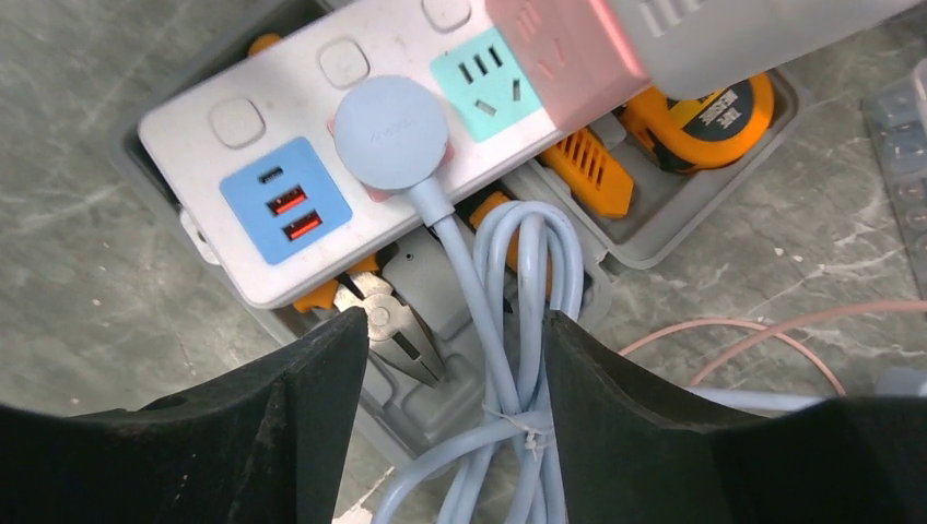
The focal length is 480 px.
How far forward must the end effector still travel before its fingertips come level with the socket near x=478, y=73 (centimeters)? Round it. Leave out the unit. 8
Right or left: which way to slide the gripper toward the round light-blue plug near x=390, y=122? left
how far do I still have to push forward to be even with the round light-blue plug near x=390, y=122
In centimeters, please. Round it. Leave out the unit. 5
